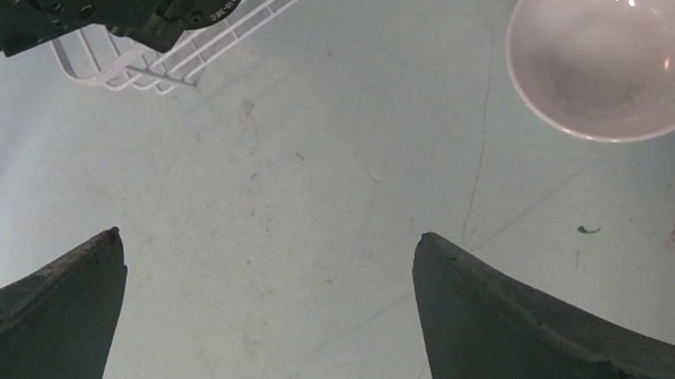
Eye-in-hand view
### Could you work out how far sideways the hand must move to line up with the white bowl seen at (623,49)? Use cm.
right 21.5

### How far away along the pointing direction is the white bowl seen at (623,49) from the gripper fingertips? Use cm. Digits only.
19.5

